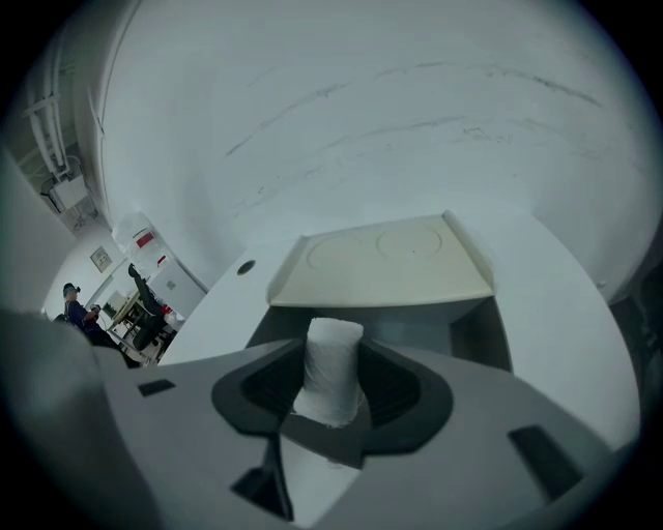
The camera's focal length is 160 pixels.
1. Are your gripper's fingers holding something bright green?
No, it's white.
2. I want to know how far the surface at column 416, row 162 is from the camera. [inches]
Around 9.2 inches.
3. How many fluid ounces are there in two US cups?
Two US cups equal 16 US fluid ounces.
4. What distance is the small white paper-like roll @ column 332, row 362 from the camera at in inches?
Around 4.0 inches.
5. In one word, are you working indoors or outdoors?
Indoors
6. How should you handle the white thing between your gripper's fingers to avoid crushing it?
Grip it gently and evenly.
